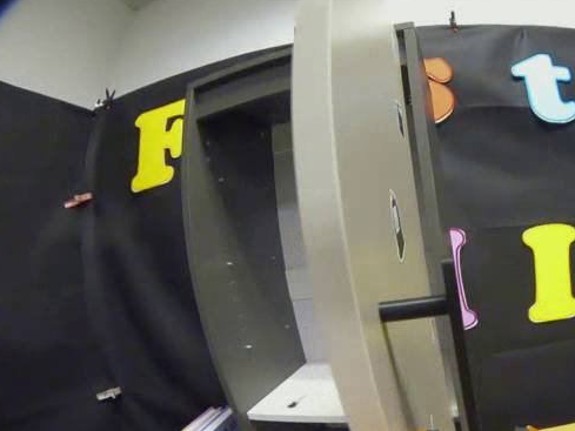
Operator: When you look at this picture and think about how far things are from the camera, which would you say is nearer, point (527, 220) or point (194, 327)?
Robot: Point (527, 220).
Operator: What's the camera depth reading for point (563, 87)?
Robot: 30.9 in.
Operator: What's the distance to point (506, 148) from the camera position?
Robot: 32.9 in.
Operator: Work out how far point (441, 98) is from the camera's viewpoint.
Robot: 35.4 in.
